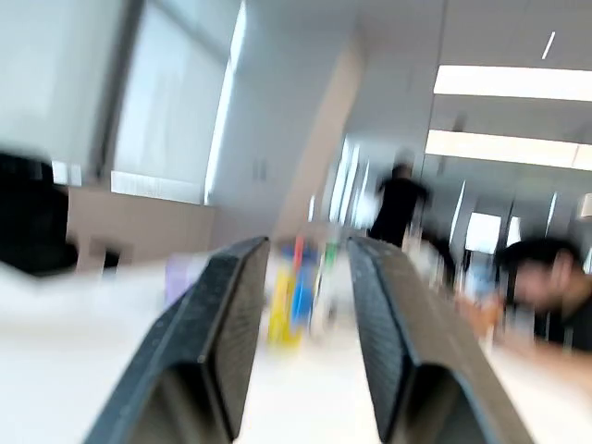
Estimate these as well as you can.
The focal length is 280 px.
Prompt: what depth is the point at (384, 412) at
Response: 6.4 centimetres.

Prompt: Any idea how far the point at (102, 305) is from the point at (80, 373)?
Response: 27.5 centimetres.

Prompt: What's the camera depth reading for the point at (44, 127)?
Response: 150.4 centimetres.

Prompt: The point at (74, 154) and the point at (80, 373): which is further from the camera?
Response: The point at (74, 154).

